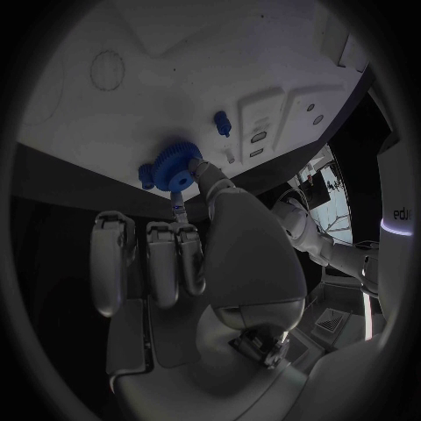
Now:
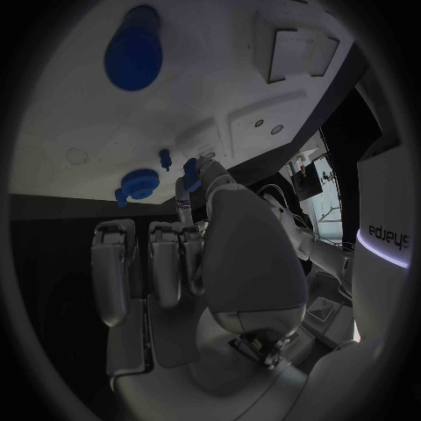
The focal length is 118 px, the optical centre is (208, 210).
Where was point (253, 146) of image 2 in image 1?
[294, 136]
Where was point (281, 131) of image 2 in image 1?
[320, 122]
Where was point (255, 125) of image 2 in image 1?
[307, 109]
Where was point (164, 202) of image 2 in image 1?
[187, 200]
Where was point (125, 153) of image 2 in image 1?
[177, 94]
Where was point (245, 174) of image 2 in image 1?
[270, 175]
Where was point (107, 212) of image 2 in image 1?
[118, 205]
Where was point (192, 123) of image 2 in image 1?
[264, 84]
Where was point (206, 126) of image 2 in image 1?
[275, 93]
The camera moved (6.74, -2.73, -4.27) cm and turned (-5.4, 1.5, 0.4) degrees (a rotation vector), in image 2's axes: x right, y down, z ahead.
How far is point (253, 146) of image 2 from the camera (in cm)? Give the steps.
In image 1: (294, 136)
Lens distortion: too large to triangulate
Depth by eye ~ 20.1 cm
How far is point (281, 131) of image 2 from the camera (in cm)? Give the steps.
In image 1: (320, 122)
Lens distortion: too large to triangulate
Depth by eye ~ 17.2 cm
